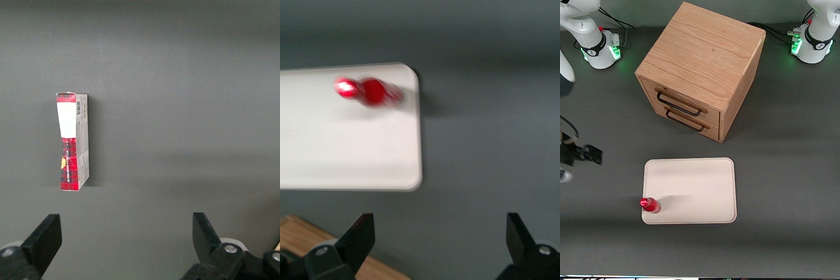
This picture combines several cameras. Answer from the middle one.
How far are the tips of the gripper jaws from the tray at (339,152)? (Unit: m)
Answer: It measures 0.426 meters.
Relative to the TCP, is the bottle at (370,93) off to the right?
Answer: No.
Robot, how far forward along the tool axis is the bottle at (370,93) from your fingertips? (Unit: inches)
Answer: Something like 8.2 inches.
